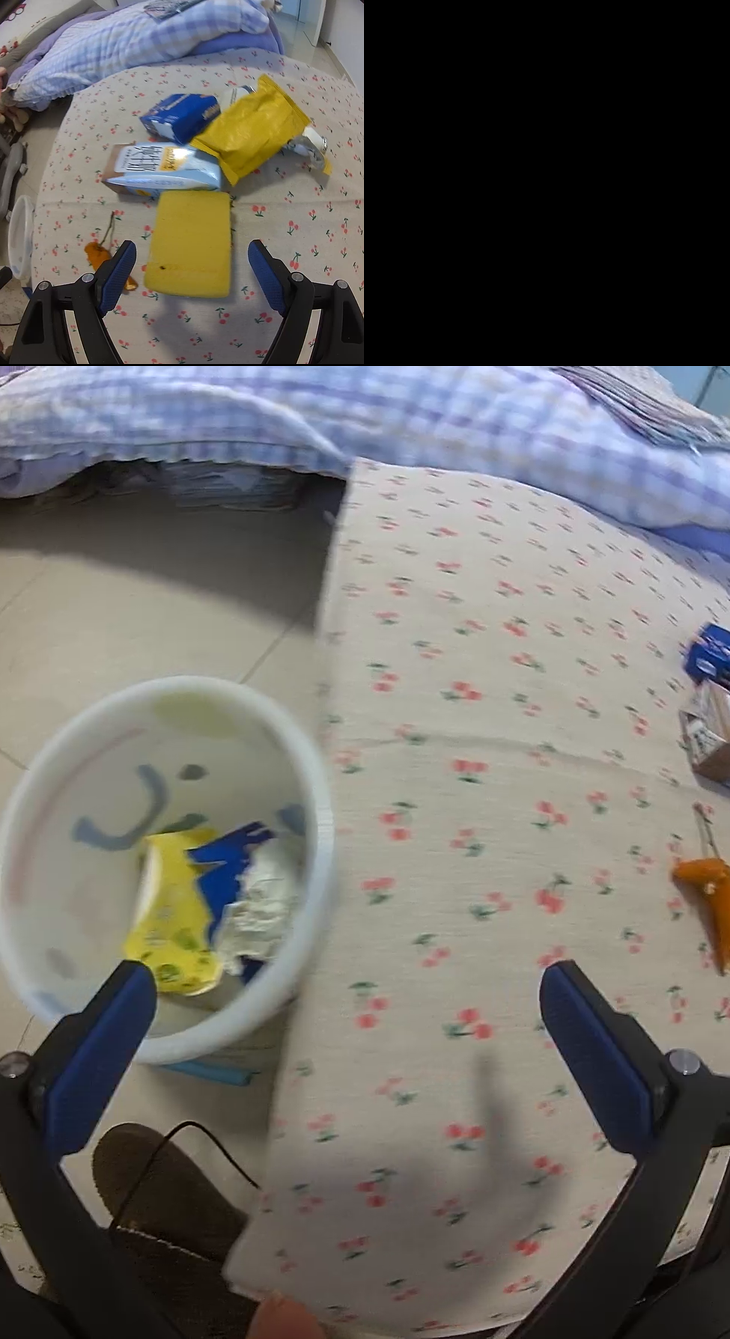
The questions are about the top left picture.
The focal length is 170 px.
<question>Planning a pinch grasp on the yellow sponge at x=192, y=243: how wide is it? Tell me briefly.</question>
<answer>It measures about 0.064 metres.</answer>
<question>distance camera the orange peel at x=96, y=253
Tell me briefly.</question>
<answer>Depth: 0.153 metres.</answer>
